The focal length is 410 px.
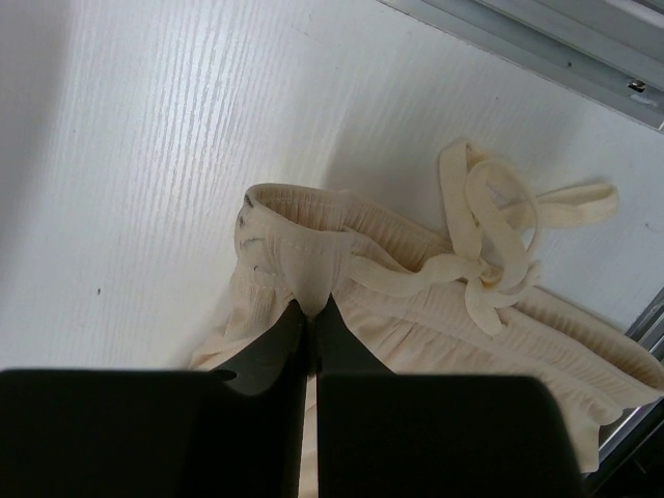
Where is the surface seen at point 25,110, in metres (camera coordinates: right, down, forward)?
(-0.147, -0.069, 0.192)

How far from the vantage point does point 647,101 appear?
20.6 cm

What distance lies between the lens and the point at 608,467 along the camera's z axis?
0.28 m

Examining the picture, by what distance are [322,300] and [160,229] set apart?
0.403 feet

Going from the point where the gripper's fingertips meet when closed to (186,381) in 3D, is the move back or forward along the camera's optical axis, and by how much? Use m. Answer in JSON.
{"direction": "back", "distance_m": 0.116}

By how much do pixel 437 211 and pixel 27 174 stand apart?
0.21 meters

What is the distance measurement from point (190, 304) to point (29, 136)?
0.12m

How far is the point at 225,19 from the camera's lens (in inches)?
6.95

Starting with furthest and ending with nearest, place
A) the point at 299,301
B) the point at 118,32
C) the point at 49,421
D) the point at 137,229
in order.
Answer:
1. the point at 137,229
2. the point at 118,32
3. the point at 299,301
4. the point at 49,421

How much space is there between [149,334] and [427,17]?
0.23 m

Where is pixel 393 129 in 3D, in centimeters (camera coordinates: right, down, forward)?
(2.9, -6.0, 19.4)

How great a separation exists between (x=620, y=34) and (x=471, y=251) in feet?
0.41

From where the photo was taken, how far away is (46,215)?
0.21 metres

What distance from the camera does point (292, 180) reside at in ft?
0.67

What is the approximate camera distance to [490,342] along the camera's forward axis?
8.95 inches

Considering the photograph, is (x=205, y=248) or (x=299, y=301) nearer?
(x=299, y=301)

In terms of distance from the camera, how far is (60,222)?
21.5 cm

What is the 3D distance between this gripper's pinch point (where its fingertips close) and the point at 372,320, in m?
0.07

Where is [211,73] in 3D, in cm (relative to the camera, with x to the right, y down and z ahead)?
(-5.6, -8.4, 18.5)

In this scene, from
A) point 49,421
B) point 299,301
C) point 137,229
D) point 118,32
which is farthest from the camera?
point 137,229

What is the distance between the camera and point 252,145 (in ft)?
0.65

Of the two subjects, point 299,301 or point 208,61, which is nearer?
point 299,301

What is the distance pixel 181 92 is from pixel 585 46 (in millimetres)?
196

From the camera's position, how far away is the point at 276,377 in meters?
0.07

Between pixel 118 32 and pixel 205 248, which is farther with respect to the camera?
pixel 205 248

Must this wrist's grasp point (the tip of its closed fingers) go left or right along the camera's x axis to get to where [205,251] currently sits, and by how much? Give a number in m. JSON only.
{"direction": "left", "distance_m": 0.062}

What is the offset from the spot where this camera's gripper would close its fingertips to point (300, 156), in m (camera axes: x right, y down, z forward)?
(-0.009, -0.065, 0.051)
